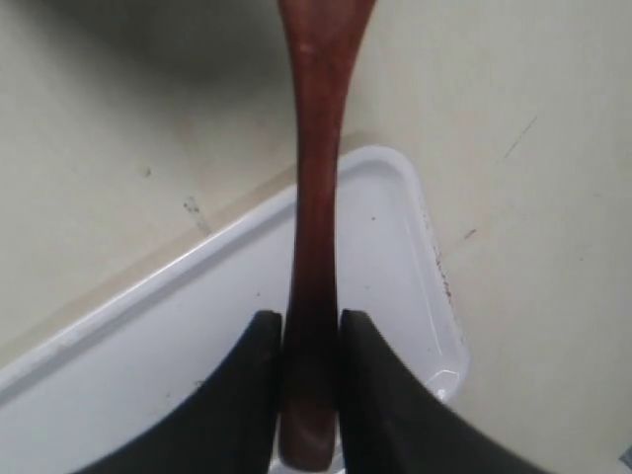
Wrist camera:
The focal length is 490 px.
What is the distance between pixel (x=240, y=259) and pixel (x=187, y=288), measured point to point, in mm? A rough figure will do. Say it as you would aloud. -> twenty-four millimetres
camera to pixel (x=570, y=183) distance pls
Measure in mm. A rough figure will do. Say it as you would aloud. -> two hundred ninety-six millimetres
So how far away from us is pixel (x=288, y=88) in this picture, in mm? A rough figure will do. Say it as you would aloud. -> one hundred eighty-six millimetres
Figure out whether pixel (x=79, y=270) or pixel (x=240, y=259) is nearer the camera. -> pixel (x=79, y=270)
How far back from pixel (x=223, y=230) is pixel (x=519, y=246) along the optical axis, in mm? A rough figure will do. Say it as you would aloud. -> one hundred eight millimetres
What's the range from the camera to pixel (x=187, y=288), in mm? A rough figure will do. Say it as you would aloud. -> one hundred ninety-six millimetres
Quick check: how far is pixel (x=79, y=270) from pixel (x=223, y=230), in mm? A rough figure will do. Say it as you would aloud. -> fifty-two millimetres
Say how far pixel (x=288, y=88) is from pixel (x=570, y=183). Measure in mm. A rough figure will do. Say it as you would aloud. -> one hundred ninety-nine millimetres
